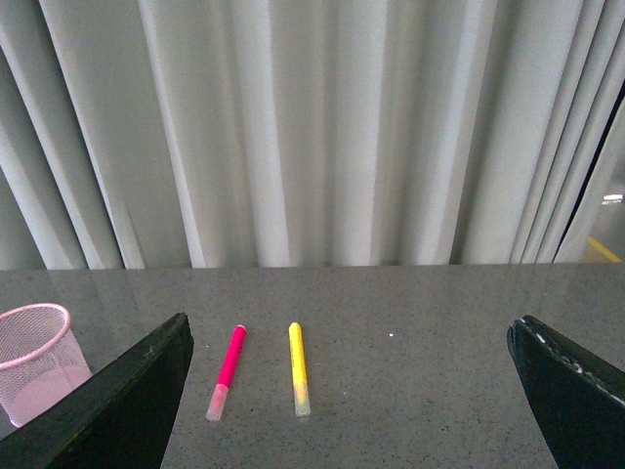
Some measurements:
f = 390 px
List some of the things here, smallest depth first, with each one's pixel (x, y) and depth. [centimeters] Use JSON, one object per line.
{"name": "pink mesh basket", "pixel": [42, 361], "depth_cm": 35.0}
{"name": "yellow marker", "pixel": [302, 405], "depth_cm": 41.3}
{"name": "pink marker", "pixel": [216, 405], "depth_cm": 41.3}

